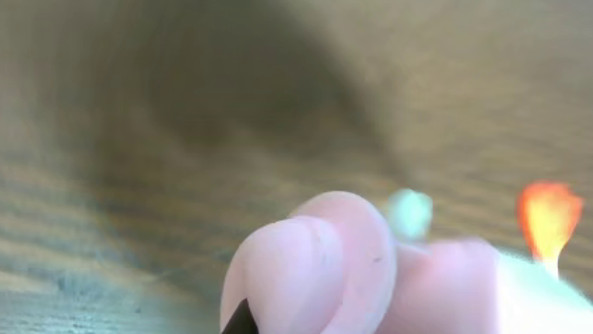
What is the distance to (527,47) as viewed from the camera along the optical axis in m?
0.280

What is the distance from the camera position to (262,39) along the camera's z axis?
0.224 m

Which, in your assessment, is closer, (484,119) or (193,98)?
(193,98)

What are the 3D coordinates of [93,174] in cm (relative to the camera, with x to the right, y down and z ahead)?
(-8.8, 0.3, 19.4)

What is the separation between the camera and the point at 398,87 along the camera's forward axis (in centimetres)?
24.7

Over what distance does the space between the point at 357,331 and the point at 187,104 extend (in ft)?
0.528

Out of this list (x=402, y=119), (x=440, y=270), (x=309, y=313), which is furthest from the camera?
(x=402, y=119)

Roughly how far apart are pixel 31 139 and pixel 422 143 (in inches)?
7.49

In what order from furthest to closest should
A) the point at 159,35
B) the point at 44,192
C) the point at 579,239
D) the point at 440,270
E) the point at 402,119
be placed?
the point at 579,239 → the point at 402,119 → the point at 159,35 → the point at 44,192 → the point at 440,270

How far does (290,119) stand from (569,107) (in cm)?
18.4

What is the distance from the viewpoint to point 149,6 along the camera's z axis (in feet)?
0.679

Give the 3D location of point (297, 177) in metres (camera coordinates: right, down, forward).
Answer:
(0.000, 0.005, 0.225)

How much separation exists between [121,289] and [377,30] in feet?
0.594

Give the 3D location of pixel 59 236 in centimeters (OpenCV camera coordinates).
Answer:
(-10.0, 2.9, 18.8)

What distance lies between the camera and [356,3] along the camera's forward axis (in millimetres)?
243

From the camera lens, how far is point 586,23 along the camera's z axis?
29.8 cm

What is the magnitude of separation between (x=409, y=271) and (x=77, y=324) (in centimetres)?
14.1

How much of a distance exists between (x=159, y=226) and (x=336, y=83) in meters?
0.112

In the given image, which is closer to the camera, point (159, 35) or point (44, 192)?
point (44, 192)

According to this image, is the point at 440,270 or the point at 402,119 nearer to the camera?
the point at 440,270

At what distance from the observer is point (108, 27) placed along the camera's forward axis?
20.0 centimetres

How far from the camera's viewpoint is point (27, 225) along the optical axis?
18.4 centimetres

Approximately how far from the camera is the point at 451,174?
25.5 centimetres
